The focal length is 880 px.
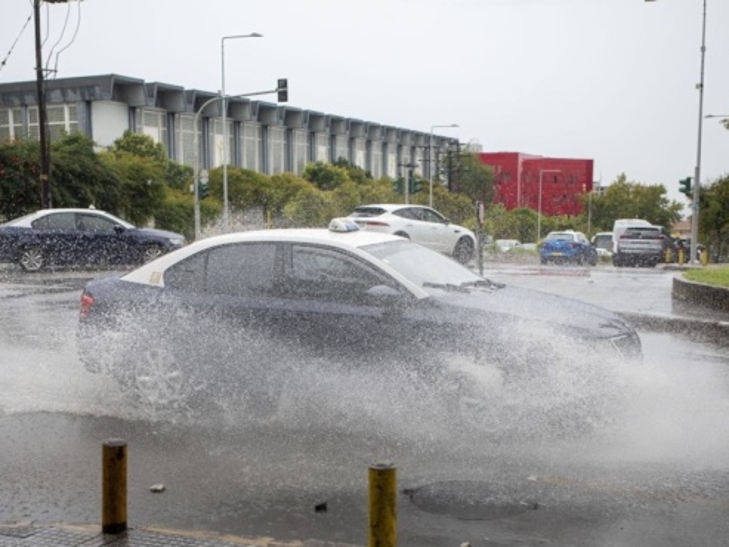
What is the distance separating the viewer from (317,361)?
660cm

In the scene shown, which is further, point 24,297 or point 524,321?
point 24,297

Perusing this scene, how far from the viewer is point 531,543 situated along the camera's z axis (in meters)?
4.39

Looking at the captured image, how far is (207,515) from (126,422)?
2285 millimetres

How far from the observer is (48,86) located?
64.7m

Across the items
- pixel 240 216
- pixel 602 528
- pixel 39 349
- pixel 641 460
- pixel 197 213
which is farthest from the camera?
pixel 240 216

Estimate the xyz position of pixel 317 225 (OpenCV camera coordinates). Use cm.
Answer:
(-243, -246, 4503)

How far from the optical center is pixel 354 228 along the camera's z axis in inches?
293

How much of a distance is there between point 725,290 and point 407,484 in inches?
423

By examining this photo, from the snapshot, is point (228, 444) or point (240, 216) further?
point (240, 216)

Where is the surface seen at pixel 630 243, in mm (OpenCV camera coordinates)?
(10028, -1144, 33692)

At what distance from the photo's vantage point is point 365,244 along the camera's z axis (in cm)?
699

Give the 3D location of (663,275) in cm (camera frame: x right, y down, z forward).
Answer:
(853, 6, 2556)

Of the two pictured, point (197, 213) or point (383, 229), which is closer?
point (383, 229)

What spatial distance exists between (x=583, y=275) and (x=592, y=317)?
701 inches

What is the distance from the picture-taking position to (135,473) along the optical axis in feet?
18.1

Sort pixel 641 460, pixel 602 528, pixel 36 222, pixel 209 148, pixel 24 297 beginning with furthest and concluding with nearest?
pixel 209 148 > pixel 36 222 > pixel 24 297 > pixel 641 460 > pixel 602 528

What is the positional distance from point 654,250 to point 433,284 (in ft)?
94.5

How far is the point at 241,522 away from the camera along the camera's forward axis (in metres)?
4.64

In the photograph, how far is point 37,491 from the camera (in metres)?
5.17

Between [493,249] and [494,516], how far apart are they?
112 feet

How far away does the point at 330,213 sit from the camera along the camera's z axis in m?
45.4

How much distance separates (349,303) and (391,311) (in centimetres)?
34
